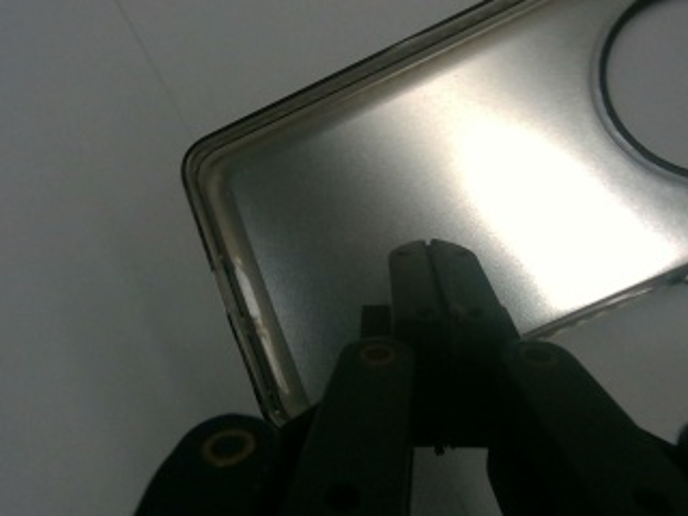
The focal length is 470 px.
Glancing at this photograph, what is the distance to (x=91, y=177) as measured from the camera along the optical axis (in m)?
0.143

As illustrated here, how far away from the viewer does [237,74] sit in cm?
13.8

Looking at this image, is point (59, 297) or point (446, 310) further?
point (59, 297)

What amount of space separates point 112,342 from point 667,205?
5.75 inches

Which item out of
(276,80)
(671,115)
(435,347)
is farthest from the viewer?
(276,80)

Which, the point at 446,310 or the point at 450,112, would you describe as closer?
the point at 446,310

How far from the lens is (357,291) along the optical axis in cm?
11.8

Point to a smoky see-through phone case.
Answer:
(491, 162)

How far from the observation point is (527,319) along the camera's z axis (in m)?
0.107

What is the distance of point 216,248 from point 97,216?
39 mm

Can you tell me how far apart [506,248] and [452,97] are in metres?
0.042

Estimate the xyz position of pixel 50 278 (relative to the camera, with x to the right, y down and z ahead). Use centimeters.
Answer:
(-8.3, 0.6, 14.0)

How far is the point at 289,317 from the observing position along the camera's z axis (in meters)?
0.122

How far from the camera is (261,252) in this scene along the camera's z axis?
0.126 metres

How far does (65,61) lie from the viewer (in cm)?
15.3

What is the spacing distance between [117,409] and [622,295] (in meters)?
0.130

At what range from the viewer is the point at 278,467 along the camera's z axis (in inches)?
2.08

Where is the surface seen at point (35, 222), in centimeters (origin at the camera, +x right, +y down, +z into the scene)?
(-9.0, -1.0, 14.5)
